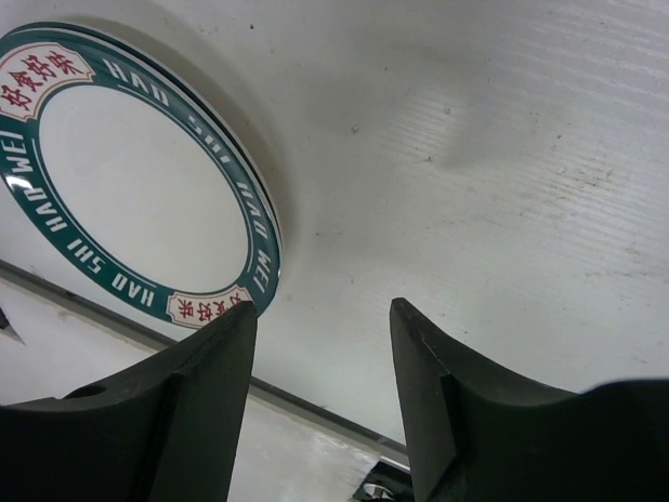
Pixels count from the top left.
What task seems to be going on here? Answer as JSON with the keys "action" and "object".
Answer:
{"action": "reaching to pick up", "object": "plate"}
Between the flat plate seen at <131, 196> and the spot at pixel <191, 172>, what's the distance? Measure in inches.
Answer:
2.0 inches
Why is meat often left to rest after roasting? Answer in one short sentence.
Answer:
Resting helps the meat keep its juices when it is cut.
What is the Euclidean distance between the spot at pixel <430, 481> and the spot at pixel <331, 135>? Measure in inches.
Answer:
5.4 inches
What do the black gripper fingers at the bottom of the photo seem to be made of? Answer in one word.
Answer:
Plastic
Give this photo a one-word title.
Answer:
Tableware
